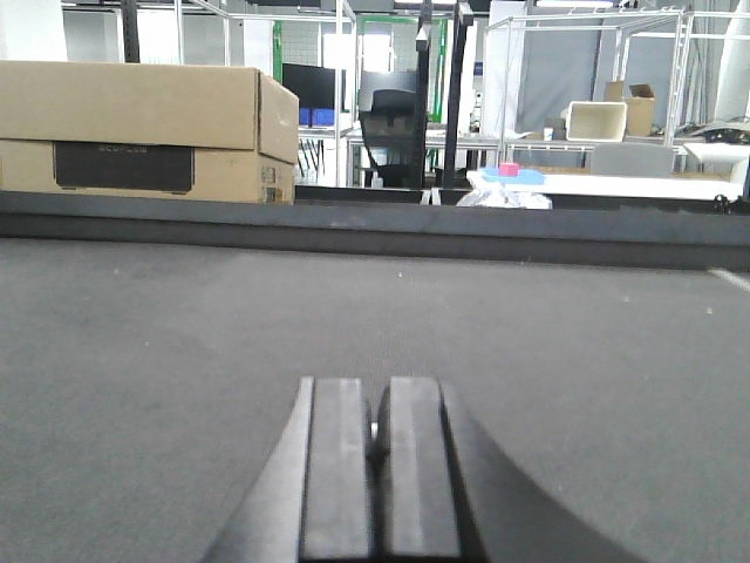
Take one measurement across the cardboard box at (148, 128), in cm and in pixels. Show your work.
Physical size ≈ 21.0 cm
Edge pixels: (146, 196), (150, 65)
Size in the image = √((150 − 146)² + (196 − 65)²) = 131 px
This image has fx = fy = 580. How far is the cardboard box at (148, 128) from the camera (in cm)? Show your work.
Distance = focal length × physical size / size in the image = 580 × 21.0 / 131 = 93.0 cm
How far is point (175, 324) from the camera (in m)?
0.623
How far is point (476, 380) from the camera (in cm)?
51.6
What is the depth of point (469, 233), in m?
0.899
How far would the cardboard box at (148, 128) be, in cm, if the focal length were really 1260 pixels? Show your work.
Distance = focal length × physical size / size in the image = 1260 × 21.0 / 131 = 202.0 cm
